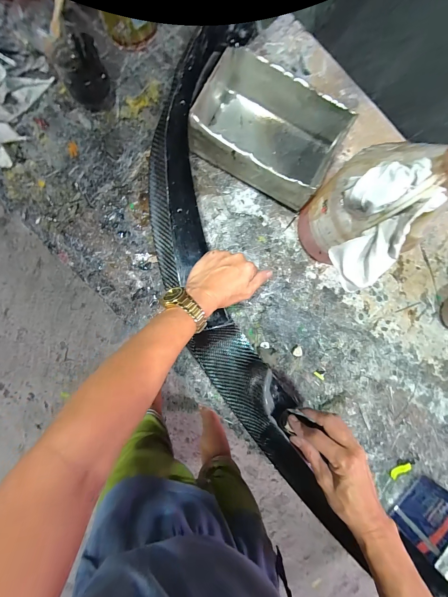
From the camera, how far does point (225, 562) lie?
329 millimetres

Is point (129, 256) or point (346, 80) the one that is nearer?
point (129, 256)

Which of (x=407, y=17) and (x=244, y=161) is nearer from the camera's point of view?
(x=244, y=161)

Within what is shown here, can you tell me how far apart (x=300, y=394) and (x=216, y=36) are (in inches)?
25.23

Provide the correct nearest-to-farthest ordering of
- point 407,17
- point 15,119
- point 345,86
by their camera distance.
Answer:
point 15,119 < point 345,86 < point 407,17

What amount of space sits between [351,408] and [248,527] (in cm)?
29.4

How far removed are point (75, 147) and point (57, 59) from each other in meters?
0.13

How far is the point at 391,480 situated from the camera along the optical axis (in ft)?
1.72

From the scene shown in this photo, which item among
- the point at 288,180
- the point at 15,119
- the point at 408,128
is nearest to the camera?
the point at 288,180

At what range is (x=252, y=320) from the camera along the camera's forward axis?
0.52 meters

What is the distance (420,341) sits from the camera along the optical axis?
549 millimetres

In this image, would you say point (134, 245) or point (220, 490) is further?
point (220, 490)

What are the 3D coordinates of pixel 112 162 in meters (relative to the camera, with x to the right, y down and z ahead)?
(-0.223, -0.271, 0.520)

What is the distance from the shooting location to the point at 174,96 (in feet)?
1.33

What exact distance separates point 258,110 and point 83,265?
0.46 metres

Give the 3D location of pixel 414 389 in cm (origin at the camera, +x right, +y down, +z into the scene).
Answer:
(39.6, 18.9, 54.5)

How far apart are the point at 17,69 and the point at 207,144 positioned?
0.39 meters

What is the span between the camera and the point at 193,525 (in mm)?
443

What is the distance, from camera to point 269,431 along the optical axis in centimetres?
42.3

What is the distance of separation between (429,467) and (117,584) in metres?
0.59

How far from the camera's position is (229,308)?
511 mm

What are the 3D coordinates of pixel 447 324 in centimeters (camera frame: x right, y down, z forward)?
(46.4, 5.4, 54.4)

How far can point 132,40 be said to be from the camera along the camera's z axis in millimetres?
496
